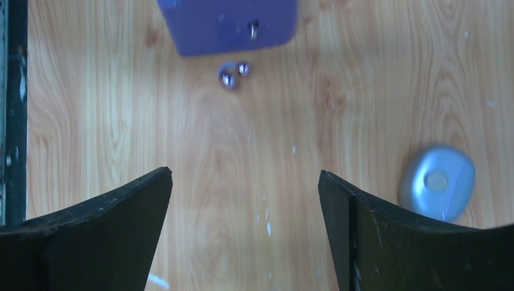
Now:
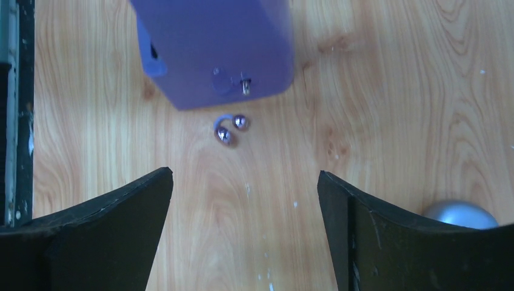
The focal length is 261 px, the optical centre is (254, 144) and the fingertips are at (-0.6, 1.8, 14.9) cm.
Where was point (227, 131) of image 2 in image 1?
[231, 76]
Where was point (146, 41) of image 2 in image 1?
out of view
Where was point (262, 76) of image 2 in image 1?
[269, 20]
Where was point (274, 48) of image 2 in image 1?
out of view
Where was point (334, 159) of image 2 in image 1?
[331, 109]
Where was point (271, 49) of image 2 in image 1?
out of view
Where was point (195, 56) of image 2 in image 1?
out of view
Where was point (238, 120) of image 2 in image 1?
[242, 66]
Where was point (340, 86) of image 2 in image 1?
[339, 41]
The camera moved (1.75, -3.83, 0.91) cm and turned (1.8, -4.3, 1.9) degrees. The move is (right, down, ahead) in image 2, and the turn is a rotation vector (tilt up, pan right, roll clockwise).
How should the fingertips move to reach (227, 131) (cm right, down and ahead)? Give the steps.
In image 1: (231, 76)
Lens distortion: small
With the camera's turn undone = (231, 76) rotated by (-1.8, 4.3, -1.9) degrees = (249, 85)
Parallax in y = 85 − 131 = -46 px
Pixels from centre = 85 − 144 = -59 px
Depth = (focal length × move down − pixels from centre × move ahead) ÷ parallax = (261 × (-3.83) − (-59) × 0.91) ÷ (-46) = (-999.63 − (-53.69)) ÷ (-46) = -945.94 ÷ (-46) = 20.6 cm
Right of the camera = (x − centre x) × depth ÷ focal length = (227 − 254) × 20.6 ÷ 261 = -2.1 cm
Down from the camera = (y − centre y) × depth ÷ focal length = (131 − 144) × 20.6 ÷ 261 = -1.0 cm
Offset = (right, down, depth) − fingertips = (-2.1, -1.0, 20.6) − (-0.6, 1.8, 14.9) = (-1.5, -2.8, 5.7) cm
Is that point where the fingertips would close? no
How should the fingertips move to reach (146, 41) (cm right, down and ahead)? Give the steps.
In image 1: out of view, so can't triangulate
Depth by eye ≈ 16.4 cm
Right of the camera = (x − centre x) × depth ÷ focal length = (146 − 254) × 16.4 ÷ 261 = -6.8 cm
Down from the camera = (y − centre y) × depth ÷ focal length = (41 − 144) × 16.4 ÷ 261 = -6.5 cm
Offset = (right, down, depth) − fingertips = (-6.8, -6.5, 16.4) − (-0.6, 1.8, 14.9) = (-6.2, -8.3, 1.5) cm
Is that point where the fingertips would close? no
